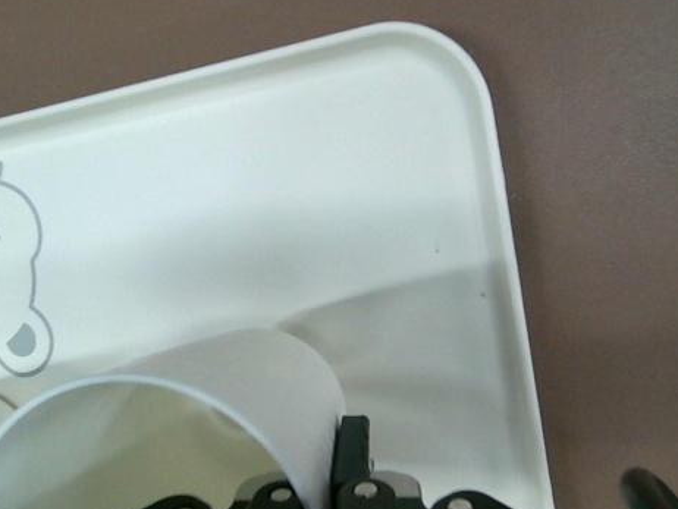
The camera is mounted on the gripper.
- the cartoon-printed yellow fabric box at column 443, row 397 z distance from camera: cartoon-printed yellow fabric box not visible
- pixel of the cup: column 151, row 451
- the tray at column 341, row 179 z-depth: 201 mm
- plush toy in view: N
